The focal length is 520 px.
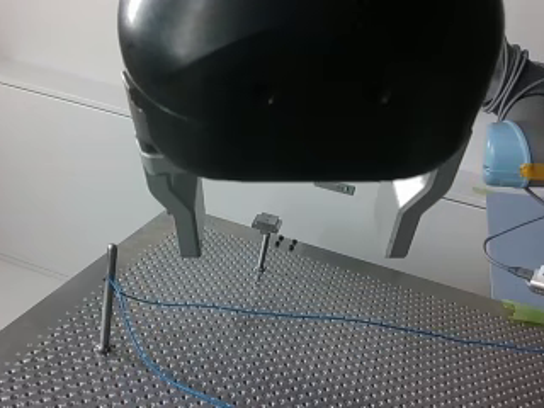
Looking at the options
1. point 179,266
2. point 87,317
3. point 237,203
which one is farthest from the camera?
point 237,203

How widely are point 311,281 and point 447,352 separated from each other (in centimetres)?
25.4

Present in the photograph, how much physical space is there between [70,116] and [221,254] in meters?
0.955

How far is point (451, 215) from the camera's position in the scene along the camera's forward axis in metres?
1.418

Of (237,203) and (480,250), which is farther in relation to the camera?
(237,203)

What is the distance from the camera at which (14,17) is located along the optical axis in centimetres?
187.9

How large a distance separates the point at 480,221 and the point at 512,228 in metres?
0.265

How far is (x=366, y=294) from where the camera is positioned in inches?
36.48

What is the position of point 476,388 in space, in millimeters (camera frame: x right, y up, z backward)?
(294, -265, -747)

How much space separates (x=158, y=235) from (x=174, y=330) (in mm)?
290

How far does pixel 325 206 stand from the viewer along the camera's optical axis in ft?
4.973

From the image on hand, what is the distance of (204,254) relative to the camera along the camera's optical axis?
94.9 centimetres

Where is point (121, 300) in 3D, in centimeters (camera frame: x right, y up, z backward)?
(-22.4, -14.3, -75.9)

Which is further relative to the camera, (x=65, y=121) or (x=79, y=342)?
(x=65, y=121)

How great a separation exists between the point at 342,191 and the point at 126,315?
893 mm

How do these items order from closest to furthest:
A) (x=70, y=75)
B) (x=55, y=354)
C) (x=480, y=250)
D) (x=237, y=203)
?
(x=55, y=354) < (x=480, y=250) < (x=237, y=203) < (x=70, y=75)

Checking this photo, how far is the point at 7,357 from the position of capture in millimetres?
621

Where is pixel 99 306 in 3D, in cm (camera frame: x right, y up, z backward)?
(-25.3, -15.1, -74.8)

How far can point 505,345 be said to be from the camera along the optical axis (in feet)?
2.823

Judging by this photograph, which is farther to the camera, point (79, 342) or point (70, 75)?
point (70, 75)

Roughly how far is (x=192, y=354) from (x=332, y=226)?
894mm

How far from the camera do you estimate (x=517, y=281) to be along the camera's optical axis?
1.096 metres

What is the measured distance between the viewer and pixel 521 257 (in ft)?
3.805
